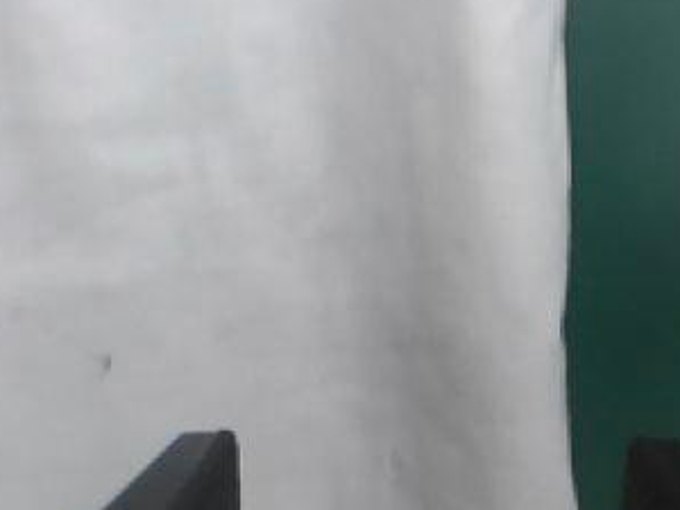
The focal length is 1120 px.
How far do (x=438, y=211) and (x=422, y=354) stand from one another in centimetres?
2.3

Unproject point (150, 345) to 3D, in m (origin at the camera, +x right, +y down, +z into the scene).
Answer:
(-0.030, 0.014, 0.181)

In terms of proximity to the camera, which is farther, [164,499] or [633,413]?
[633,413]

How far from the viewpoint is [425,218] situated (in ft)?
0.56

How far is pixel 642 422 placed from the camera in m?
0.17

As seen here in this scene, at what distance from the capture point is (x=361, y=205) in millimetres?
172

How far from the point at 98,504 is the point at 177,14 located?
0.08 meters

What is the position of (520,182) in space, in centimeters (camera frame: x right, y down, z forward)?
(2.7, -1.1, 16.4)

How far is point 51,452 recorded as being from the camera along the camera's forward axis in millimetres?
186

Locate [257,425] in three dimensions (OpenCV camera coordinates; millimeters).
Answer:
(-13, 27, 180)

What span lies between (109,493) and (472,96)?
8.6cm

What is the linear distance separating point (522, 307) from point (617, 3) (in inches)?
1.88

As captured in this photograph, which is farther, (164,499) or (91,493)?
(91,493)

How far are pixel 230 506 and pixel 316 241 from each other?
65mm

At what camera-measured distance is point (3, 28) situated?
176 mm

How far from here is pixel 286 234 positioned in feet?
0.57

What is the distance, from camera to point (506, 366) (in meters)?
0.17

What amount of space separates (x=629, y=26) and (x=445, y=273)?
4.6 centimetres

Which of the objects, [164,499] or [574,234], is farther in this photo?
[574,234]

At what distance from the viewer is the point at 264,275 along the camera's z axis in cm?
17.7

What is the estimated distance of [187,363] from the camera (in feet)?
0.59
